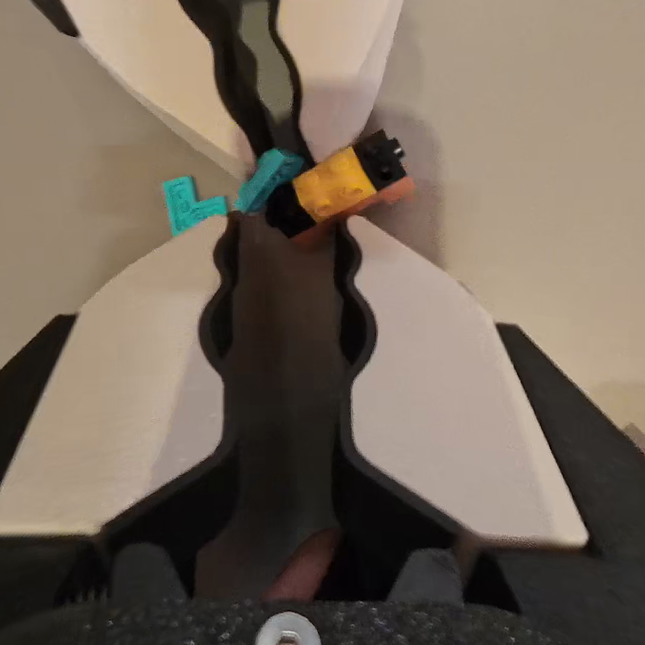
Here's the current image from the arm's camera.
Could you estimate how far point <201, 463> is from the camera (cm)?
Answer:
7 centimeters
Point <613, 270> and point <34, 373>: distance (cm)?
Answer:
13 centimeters
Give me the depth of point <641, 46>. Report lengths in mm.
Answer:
137 millimeters
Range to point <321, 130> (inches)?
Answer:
5 inches
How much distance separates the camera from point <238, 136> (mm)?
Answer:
115 millimeters
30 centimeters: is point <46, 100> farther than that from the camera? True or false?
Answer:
False
